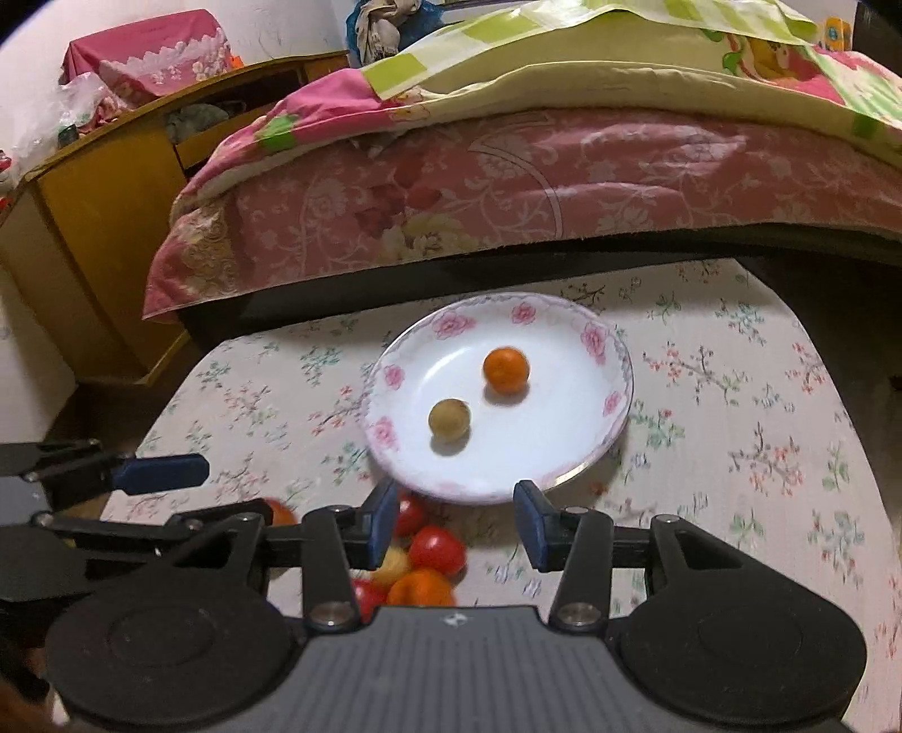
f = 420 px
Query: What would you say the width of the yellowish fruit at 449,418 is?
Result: Somewhere near 2.7cm.
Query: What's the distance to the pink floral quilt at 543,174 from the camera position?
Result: That's 29.7cm.
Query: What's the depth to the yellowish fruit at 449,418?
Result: Approximately 26.9cm.
